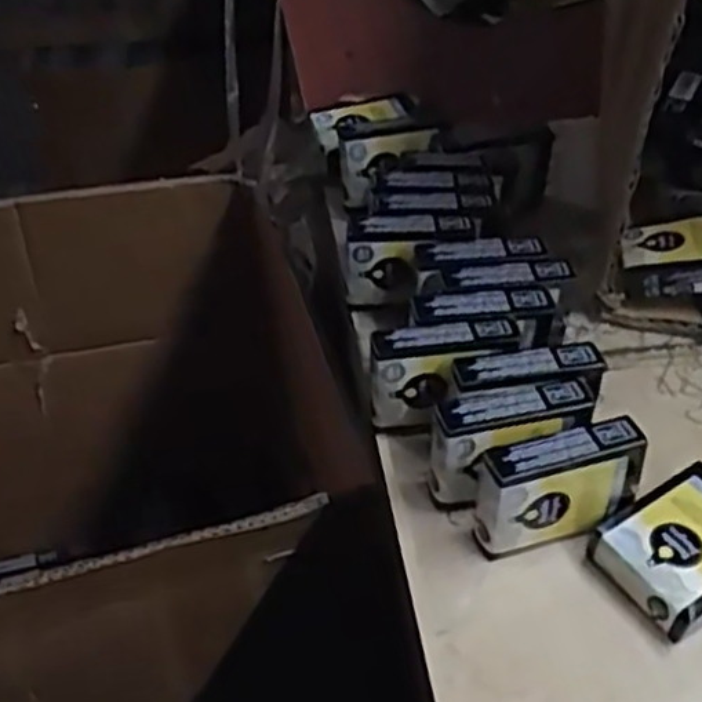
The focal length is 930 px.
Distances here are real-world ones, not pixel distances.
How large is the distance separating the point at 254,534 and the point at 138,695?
171 millimetres

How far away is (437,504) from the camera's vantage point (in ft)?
1.471

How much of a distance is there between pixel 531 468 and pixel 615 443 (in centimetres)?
4.2

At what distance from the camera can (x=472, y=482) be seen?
1.422 ft

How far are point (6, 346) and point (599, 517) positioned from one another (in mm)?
562

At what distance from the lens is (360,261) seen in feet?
1.738

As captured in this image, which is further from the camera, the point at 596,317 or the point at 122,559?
the point at 596,317

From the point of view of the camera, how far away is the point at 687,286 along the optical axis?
526mm

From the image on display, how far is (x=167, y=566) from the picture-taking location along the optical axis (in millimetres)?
494

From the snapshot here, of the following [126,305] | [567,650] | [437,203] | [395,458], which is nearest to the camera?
[567,650]

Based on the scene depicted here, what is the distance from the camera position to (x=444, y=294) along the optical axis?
1.572 ft

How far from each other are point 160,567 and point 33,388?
0.398 m

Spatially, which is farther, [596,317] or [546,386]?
[596,317]

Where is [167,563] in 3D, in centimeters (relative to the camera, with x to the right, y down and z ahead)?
(-9.7, 11.2, 49.3)

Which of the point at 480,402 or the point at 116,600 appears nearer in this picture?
the point at 480,402

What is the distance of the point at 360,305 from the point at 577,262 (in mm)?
142

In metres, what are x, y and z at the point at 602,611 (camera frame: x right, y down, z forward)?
(0.112, 0.116, 0.413)

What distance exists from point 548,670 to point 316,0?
29.28 inches

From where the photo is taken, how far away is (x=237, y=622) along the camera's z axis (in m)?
0.583

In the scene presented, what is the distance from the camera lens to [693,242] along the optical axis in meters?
0.535

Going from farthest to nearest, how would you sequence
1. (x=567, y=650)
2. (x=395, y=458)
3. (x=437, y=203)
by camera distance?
(x=437, y=203)
(x=395, y=458)
(x=567, y=650)

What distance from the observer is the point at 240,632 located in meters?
0.604

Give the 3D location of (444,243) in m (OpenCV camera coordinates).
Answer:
(0.052, -0.060, 0.513)
